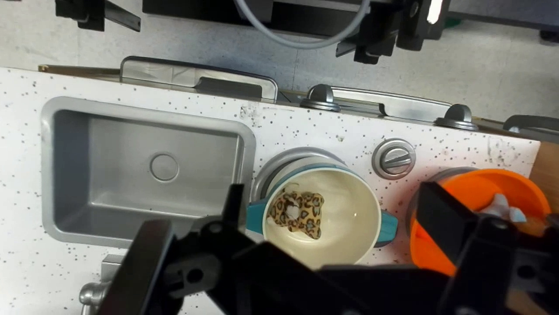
Operator: closer to camera: the sink seen at (131, 146) or the orange bowl seen at (494, 185)?
Robot: the orange bowl
Operator: Along the viewing direction, how far away is the plush seen at (303, 212), in inches?
Robot: 15.2 in
Operator: What's the depth of the spot at (62, 12) in this frame, in inches?
Robot: 10.8 in
Operator: Please tell me whether the spot at (184, 193) or the spot at (371, 269) is farther from the camera.
Robot: the spot at (184, 193)
Operator: Pick the nearer of the spot at (369, 203) and the spot at (21, 24).
Robot: the spot at (369, 203)
Operator: What's the range from the camera to the spot at (456, 72), in inches?
Robot: 37.7 in
Operator: How much distance separates the camera from the spot at (201, 177), in inches?
Robot: 18.9 in
